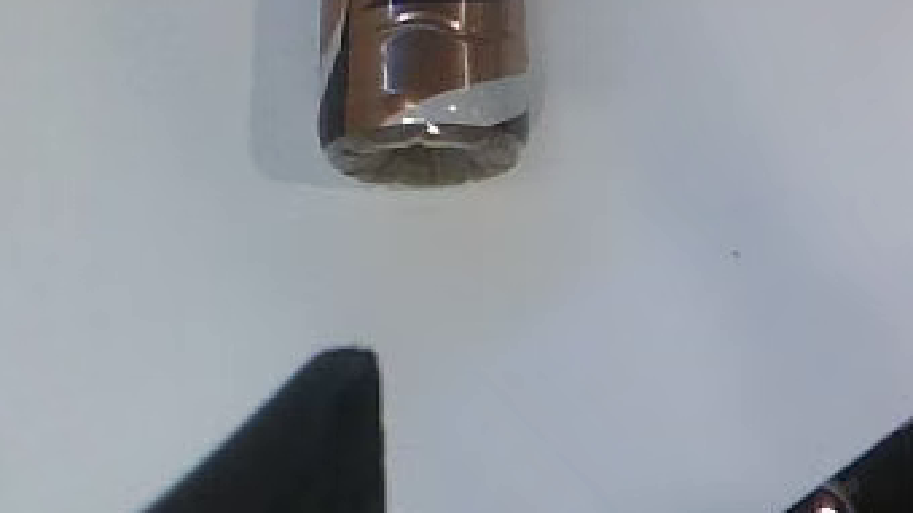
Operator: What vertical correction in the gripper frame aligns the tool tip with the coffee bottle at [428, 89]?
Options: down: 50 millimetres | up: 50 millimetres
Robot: down: 50 millimetres
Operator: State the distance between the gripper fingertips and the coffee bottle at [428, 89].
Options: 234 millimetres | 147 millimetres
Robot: 234 millimetres
